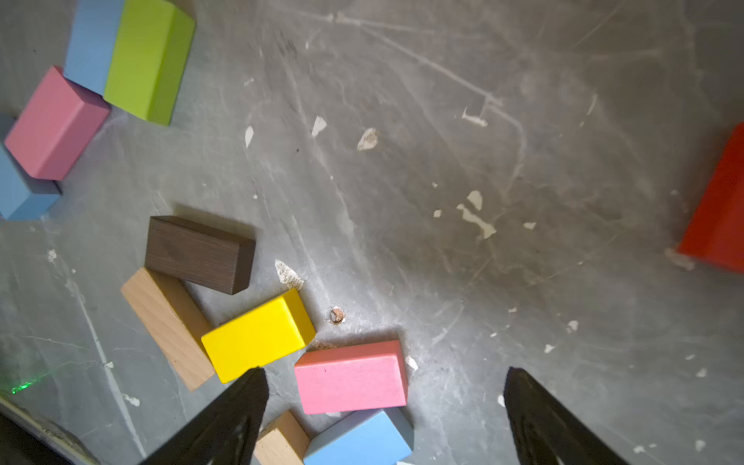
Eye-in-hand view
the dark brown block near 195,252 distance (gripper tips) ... 13.0 cm.
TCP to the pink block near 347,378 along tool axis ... 3.5 cm.
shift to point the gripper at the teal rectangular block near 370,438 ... 0.6 cm left, then 7.6 cm down.
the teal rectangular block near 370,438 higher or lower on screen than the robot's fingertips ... Lower.
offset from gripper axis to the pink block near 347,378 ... 1.9 cm left, then 4.6 cm down.
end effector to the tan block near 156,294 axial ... 6.5 cm.
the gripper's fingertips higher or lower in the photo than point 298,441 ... Higher.
